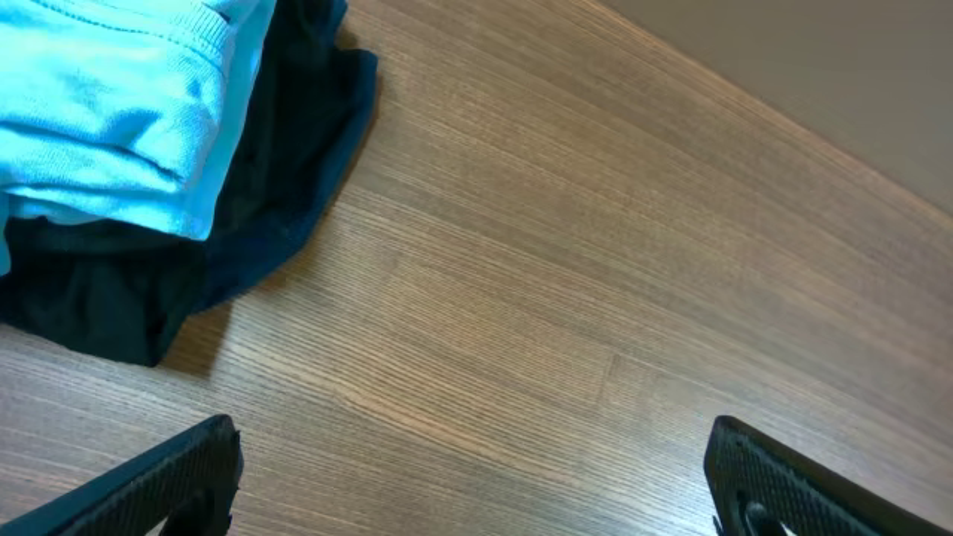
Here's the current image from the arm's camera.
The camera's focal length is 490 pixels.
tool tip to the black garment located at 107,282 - 19.4 cm
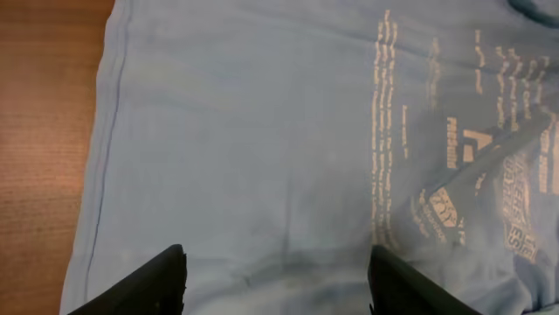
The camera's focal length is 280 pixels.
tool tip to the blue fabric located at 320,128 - 18.5 cm
